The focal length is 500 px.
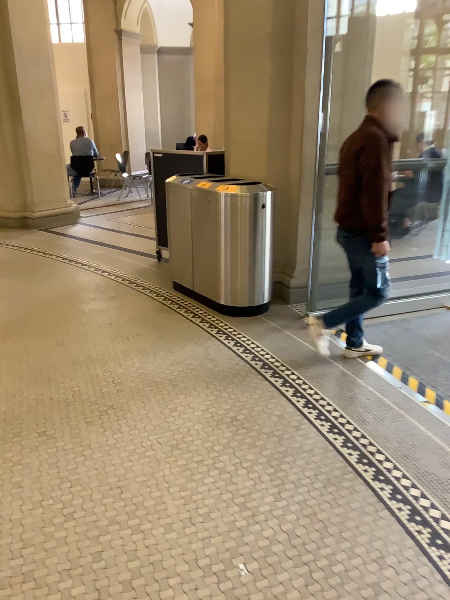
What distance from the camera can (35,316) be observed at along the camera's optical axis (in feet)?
13.1

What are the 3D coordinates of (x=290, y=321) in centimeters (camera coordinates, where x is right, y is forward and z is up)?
(51, 391, -18)

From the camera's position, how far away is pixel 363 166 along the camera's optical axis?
9.13ft

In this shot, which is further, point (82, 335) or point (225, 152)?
point (225, 152)

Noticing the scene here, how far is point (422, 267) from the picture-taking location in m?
4.65

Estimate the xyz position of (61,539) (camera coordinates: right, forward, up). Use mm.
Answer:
(-625, 1895, -913)

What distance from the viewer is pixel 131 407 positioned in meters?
2.74

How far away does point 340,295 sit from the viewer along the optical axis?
14.3 ft

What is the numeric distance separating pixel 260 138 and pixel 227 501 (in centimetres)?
296

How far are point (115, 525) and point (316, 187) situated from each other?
9.76 ft

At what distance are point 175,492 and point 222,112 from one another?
342 cm

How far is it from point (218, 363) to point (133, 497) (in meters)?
1.25

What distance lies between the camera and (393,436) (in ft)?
8.15

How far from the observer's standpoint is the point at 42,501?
2080 millimetres

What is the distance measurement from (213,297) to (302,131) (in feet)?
4.86

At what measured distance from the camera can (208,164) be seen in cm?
476

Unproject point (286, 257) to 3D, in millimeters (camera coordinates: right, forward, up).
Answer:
(517, 4312, 349)

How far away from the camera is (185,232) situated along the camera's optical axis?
4125mm

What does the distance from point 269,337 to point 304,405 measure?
0.91m

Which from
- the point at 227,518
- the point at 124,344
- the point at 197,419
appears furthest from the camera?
the point at 124,344

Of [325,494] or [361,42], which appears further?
[361,42]

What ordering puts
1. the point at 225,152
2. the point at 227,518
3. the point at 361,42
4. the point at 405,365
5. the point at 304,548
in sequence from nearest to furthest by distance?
1. the point at 304,548
2. the point at 227,518
3. the point at 405,365
4. the point at 361,42
5. the point at 225,152

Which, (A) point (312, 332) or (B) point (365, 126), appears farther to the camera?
(A) point (312, 332)
